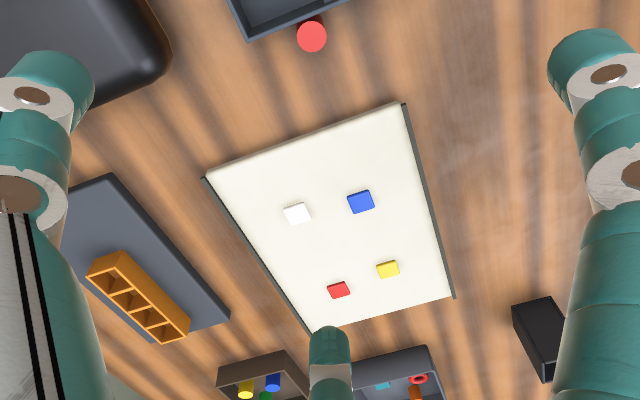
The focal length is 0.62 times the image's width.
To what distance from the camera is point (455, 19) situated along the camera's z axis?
0.293m

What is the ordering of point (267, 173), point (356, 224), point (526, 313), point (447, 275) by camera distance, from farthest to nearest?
point (526, 313) → point (447, 275) → point (356, 224) → point (267, 173)

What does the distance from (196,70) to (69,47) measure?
8.5 cm

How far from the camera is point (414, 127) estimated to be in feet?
1.132

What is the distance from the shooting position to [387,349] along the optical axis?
55.1 cm

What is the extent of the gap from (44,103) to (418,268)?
398 mm

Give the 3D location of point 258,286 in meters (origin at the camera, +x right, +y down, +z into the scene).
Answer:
(-0.070, 0.099, 0.458)

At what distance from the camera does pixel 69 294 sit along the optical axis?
0.061 meters

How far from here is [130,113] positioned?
1.060 feet

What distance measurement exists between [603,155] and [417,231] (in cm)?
33.4

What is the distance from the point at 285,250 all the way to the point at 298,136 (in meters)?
0.127

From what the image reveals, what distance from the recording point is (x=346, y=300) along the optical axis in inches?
18.24

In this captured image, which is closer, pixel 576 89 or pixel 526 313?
pixel 576 89

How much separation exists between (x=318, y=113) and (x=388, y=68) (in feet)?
0.216

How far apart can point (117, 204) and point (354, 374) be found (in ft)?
1.246

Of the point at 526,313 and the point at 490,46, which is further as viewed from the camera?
the point at 526,313

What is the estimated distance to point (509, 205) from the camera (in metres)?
0.405

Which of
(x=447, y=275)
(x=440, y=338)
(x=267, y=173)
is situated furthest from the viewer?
(x=440, y=338)

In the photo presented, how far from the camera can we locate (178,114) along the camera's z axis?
0.326 meters

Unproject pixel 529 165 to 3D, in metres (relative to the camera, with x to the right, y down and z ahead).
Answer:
(0.197, -0.032, 0.376)

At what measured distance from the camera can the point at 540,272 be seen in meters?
0.471

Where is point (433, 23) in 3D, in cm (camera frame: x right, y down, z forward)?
(8.3, -13.0, 29.4)

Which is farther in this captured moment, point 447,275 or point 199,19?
point 447,275
